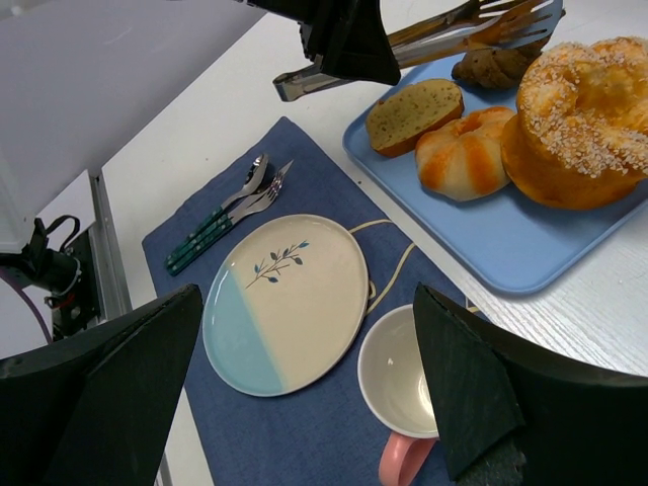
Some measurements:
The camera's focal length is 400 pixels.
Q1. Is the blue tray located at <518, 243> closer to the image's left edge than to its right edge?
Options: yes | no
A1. no

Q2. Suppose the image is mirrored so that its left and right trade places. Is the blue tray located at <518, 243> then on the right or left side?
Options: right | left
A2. left

